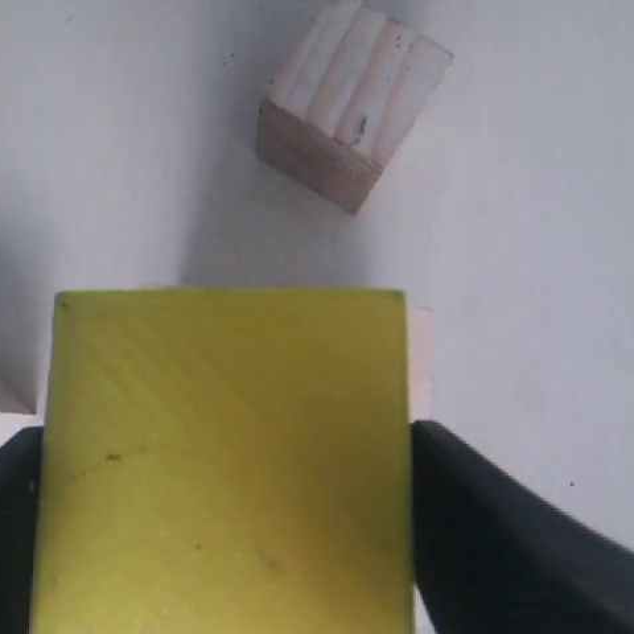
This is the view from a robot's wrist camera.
- In image terms, is the large pale wooden cube near [350, 91] left of the end effector? Return a boolean.
- false
- How far should the end effector advance along its axis to be level with the large pale wooden cube near [350, 91], in m?
- 0.136 m
- What's the gripper-frame vertical offset between the gripper's line and the large pale wooden cube near [350, 91], in m?
- 0.059 m up
